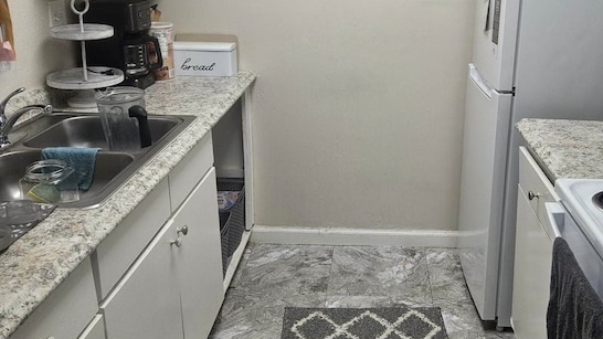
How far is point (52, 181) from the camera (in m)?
1.565
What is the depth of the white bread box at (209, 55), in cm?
279.0
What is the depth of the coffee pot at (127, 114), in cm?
197.6
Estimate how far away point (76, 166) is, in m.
1.730
